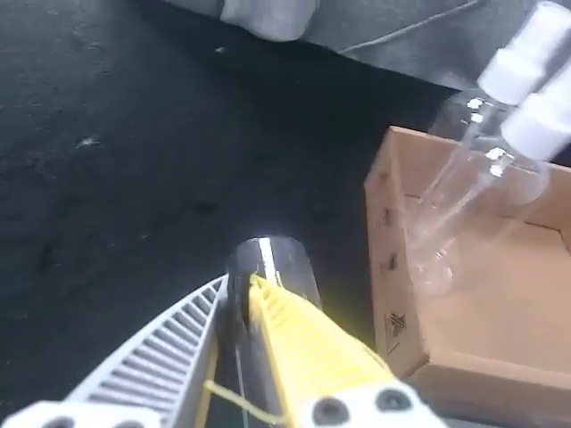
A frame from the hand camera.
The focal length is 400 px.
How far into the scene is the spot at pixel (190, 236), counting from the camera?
9.6 in
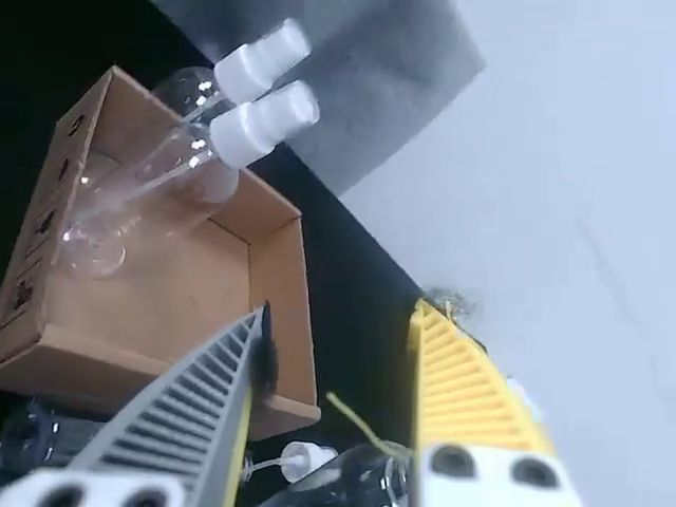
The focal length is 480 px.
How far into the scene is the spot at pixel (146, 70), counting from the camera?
14.5 in
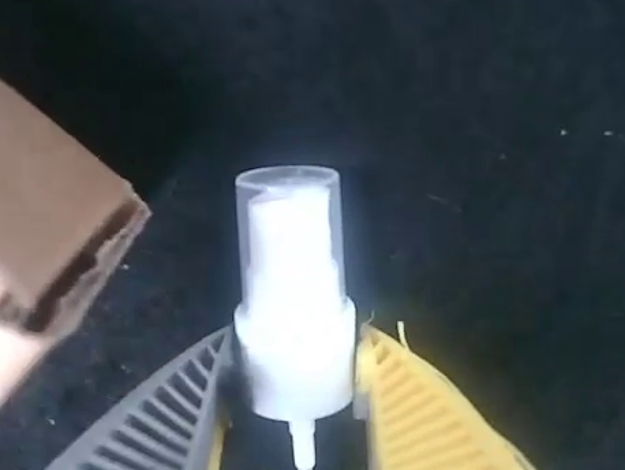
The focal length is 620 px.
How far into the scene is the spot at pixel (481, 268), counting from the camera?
5.3 in
